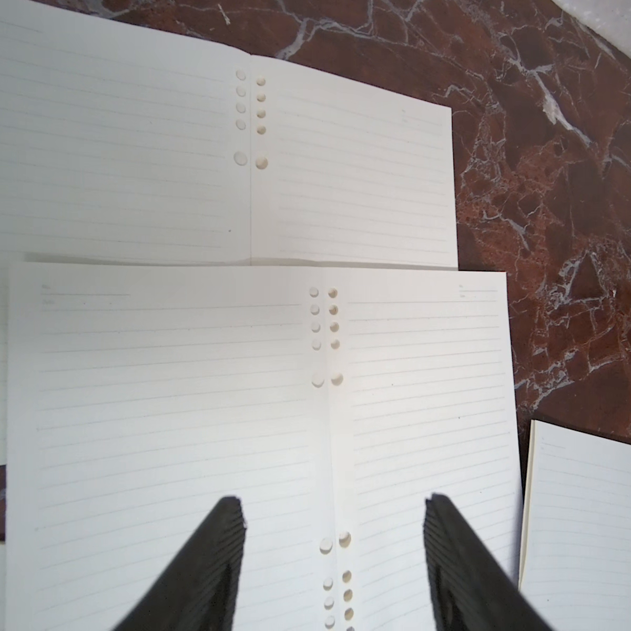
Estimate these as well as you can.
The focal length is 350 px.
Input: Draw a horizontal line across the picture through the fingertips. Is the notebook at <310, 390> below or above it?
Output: above
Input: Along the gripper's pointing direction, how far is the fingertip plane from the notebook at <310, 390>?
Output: about 106 mm
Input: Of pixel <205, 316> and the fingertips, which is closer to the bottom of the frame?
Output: the fingertips
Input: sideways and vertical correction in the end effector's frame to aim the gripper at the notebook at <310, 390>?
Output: 14 mm to the left, then 45 mm down
